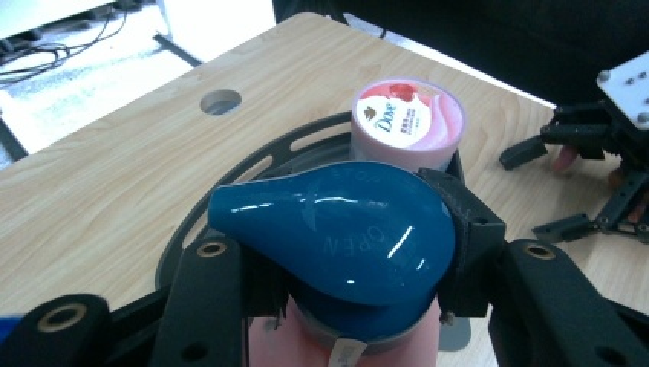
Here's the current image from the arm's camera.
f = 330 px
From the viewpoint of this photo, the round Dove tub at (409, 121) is 27.1 cm away.
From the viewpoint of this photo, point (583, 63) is 98.3 cm away.
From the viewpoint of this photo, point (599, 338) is 4.7 cm away.
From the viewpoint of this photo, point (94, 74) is 145.1 cm away.
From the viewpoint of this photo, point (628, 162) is 25.7 cm away.
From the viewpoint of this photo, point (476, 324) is 24.2 cm away.
